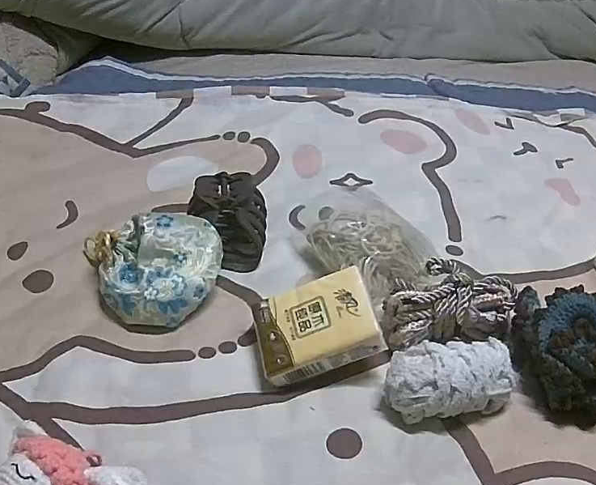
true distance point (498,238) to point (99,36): 0.600 m
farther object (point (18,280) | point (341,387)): point (18,280)
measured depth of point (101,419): 0.344 m
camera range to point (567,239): 0.515 m
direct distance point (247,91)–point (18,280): 0.322 m
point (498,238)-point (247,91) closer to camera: point (498,238)
